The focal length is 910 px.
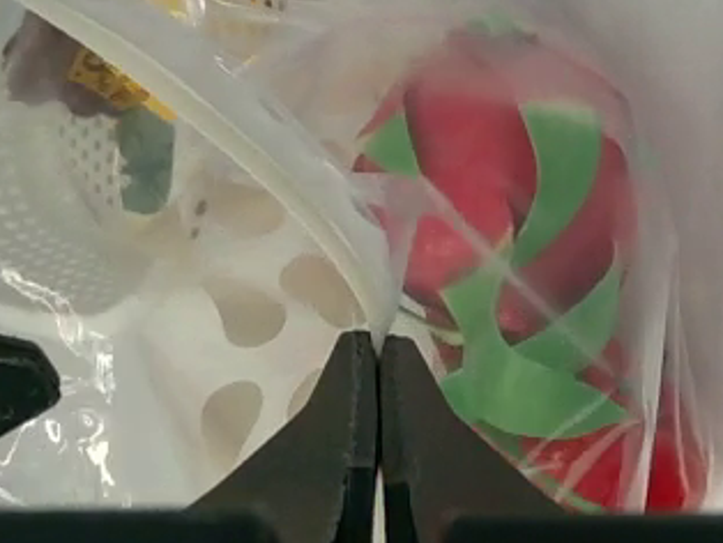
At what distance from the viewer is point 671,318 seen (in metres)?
0.31

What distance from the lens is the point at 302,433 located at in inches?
4.01

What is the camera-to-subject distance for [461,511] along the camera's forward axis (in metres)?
0.08

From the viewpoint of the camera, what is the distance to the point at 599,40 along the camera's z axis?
1.061ft

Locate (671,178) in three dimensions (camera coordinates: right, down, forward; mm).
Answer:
(110, -33, 315)

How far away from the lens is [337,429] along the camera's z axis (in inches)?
4.03

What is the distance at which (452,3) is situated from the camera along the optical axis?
0.35 meters

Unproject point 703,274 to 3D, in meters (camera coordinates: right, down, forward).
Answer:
(0.120, 0.001, 0.312)

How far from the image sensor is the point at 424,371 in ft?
0.41

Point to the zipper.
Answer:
[187,83]

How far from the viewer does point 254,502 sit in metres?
0.08
